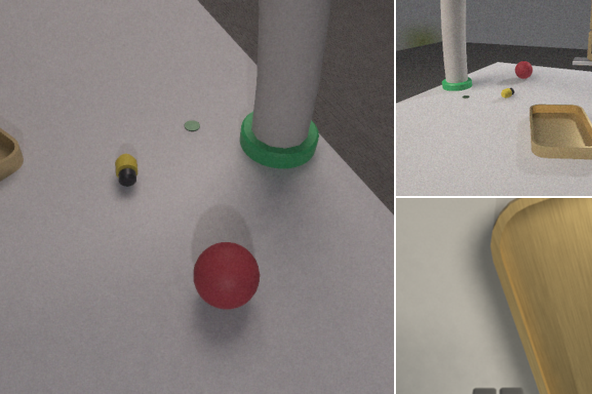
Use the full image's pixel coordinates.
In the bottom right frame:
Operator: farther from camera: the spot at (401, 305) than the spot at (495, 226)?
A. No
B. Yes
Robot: B
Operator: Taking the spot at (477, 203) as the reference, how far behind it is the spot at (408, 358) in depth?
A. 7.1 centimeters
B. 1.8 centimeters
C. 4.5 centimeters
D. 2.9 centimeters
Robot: D
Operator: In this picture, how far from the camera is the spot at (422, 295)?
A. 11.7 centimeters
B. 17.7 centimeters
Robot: B
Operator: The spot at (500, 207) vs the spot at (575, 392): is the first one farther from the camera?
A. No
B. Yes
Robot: A
